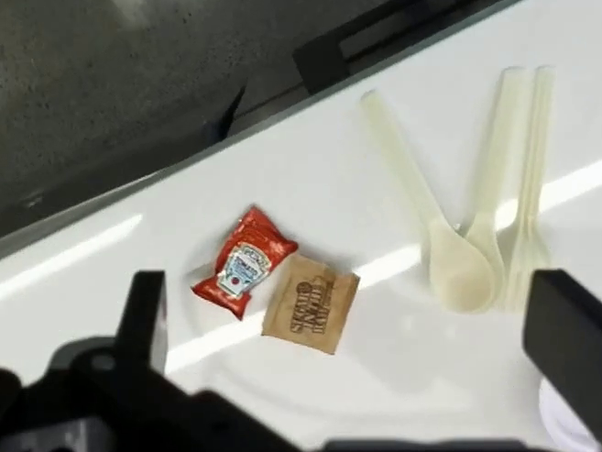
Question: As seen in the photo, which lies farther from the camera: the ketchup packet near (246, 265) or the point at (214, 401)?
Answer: Comparing how far the ketchup packet near (246, 265) and the point at (214, 401) are from the camera, the farther is the ketchup packet near (246, 265).

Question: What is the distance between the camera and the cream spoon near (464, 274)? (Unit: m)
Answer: From where the picture was taken, the cream spoon near (464, 274) is about 0.422 meters away.

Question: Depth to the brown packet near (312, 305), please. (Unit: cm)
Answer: The estimated depth of the brown packet near (312, 305) from the camera is 42.5 centimeters.

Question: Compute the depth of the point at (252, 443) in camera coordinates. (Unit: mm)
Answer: Looking through the camera, the point at (252, 443) is about 89 millimeters away.

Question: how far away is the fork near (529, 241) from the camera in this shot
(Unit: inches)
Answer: In this image, the depth of the fork near (529, 241) is roughly 16.5 inches.

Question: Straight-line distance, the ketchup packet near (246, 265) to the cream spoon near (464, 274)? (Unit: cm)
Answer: Taking depth into account, the ketchup packet near (246, 265) and the cream spoon near (464, 274) are 13.1 centimeters apart.

